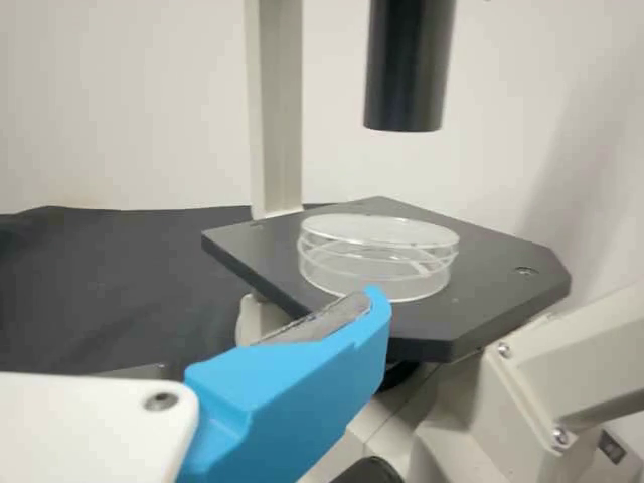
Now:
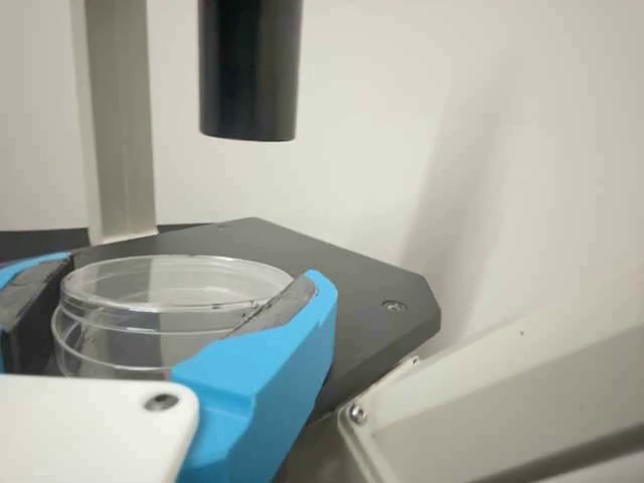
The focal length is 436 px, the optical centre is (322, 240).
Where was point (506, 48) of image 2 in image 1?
[625, 60]
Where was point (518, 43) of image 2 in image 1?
[637, 55]
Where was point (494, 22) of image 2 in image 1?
[613, 37]
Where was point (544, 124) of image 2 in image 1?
out of view
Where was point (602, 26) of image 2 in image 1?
out of view
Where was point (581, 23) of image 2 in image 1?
out of view
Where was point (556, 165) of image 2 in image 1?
out of view
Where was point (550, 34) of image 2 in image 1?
out of view
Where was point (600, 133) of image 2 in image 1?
out of view
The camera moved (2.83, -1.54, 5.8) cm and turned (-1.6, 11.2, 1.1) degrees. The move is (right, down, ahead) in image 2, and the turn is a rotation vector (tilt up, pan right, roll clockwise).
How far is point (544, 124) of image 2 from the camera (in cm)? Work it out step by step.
Same point in image 1: out of view, so can't triangulate
Depth by eye: about 28.3 cm
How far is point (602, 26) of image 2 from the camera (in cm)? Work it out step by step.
Same point in image 1: out of view, so can't triangulate
Depth by eye: about 25.5 cm
